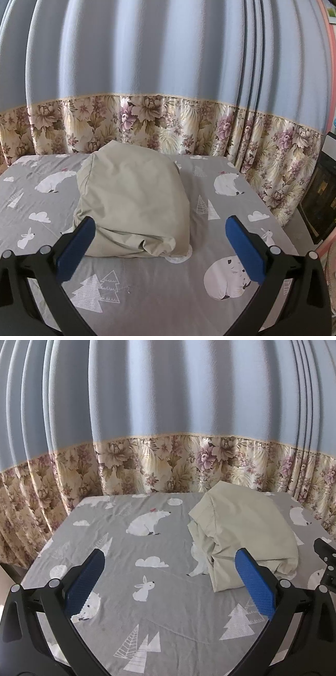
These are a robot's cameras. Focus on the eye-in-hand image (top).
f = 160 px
[request] From where this photo was taken, how far away is the spot at pixel [140, 209]? Tell me briefly.
[reply] 30.3 cm from the camera.
[request] From where this photo was taken, how far away is the spot at pixel [159, 213]? Tell me briefly.
[reply] 29.5 cm from the camera.
[request] From where this photo was taken, how far away is the spot at pixel [26, 193]? Tell me briefly.
[reply] 36.2 cm from the camera.
[request] From where this photo was taken, how far away is the spot at pixel [144, 262]? Tell me briefly.
[reply] 26.0 cm from the camera.
[request] From where this photo was taken, how far away is the spot at pixel [131, 108]? Tell me briefly.
[reply] 63.5 cm from the camera.
